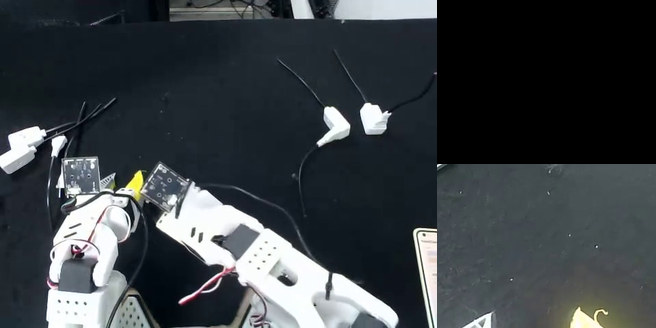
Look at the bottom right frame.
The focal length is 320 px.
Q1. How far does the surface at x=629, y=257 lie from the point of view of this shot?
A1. Maybe 25.7 centimeters.

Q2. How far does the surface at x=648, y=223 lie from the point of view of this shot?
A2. Maybe 28.2 centimeters.

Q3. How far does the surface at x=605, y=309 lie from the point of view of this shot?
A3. Maybe 22.7 centimeters.

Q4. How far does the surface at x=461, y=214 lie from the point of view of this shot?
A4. Maybe 24.6 centimeters.

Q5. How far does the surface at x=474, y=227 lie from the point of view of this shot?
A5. Maybe 24.2 centimeters.

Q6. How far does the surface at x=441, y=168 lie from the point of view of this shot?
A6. Maybe 26.8 centimeters.

